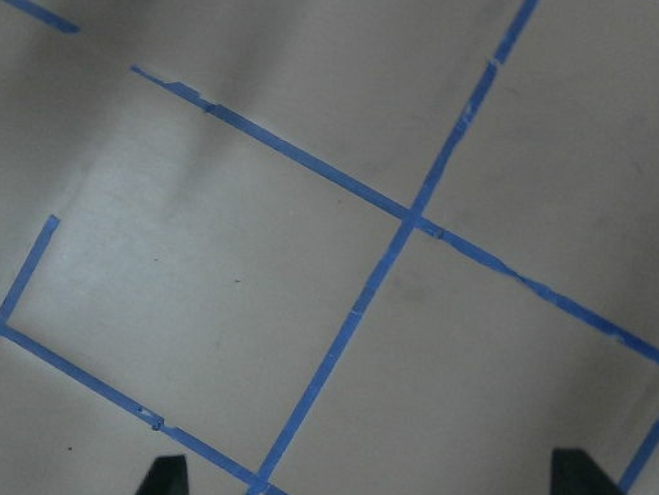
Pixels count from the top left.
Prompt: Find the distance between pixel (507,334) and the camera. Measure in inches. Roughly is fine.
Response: 18

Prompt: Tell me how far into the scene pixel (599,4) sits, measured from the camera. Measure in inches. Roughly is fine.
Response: 18

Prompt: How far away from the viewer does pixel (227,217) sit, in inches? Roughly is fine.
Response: 18

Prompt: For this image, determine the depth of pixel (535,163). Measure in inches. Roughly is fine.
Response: 18

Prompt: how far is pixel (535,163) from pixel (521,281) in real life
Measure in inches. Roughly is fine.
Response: 4

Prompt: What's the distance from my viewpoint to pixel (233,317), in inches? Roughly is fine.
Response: 18

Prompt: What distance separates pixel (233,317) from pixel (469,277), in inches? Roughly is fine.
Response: 7

